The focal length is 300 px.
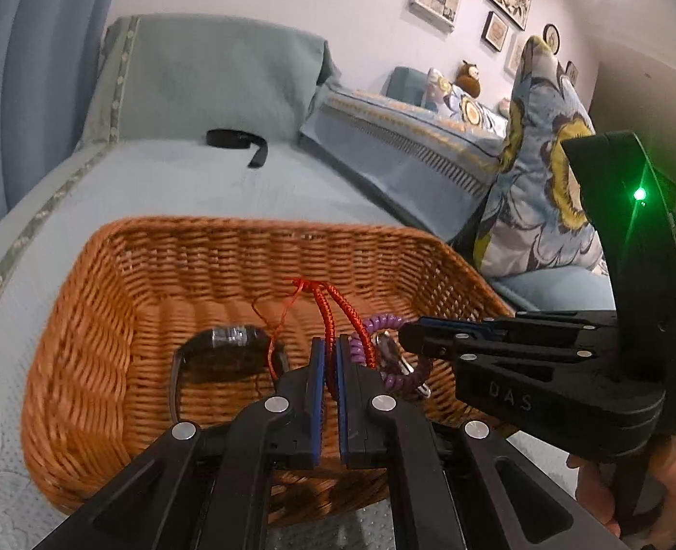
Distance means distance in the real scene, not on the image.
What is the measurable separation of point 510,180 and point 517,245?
0.091 m

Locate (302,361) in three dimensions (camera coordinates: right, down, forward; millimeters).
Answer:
(-22, 55, 184)

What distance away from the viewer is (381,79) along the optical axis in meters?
1.151

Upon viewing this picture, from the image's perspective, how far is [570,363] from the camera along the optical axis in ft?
0.281

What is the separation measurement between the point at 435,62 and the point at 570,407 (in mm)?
1655

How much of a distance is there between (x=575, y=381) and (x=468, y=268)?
0.590 ft

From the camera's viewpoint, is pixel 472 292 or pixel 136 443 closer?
pixel 136 443

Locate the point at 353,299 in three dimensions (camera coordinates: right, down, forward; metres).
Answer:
(0.013, 0.021, 0.253)

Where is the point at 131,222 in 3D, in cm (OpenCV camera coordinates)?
(-14.5, -3.7, 17.1)

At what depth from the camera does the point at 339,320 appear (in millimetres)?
238

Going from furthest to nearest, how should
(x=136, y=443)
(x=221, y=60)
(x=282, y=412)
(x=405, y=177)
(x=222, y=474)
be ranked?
(x=221, y=60) > (x=405, y=177) > (x=136, y=443) > (x=282, y=412) > (x=222, y=474)

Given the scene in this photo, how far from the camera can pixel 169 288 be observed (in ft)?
0.647

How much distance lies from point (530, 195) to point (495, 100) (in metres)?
1.706

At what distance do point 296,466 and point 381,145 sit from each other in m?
0.676

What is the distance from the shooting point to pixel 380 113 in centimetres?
66.7

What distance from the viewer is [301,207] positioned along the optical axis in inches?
17.21

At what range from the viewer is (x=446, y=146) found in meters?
0.501

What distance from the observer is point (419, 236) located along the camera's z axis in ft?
0.873

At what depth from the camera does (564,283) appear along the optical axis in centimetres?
35.3

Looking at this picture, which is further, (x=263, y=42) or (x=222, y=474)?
(x=263, y=42)

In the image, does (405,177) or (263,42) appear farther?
(263,42)

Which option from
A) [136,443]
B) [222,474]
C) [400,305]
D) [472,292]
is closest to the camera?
[222,474]

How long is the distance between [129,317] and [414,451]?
0.193 metres
